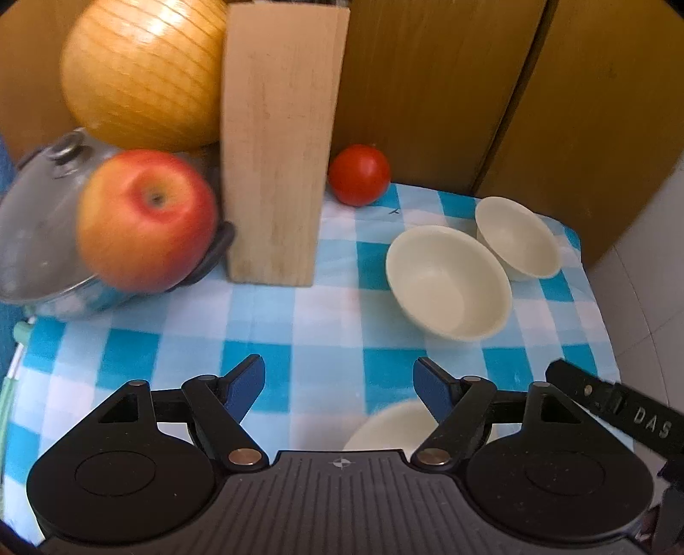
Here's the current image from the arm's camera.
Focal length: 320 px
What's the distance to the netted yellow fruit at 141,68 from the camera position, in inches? 5.1 in.
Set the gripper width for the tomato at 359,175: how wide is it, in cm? Probably around 7.1 cm.
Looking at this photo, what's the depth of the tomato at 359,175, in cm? It's roughly 30.7 cm from the lens.
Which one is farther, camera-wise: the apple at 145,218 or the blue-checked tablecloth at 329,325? the blue-checked tablecloth
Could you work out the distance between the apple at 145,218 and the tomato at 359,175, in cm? It comes to 22.8 cm.
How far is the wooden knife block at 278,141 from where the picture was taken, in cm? The camera is 18.5 cm from the wooden knife block at 278,141.
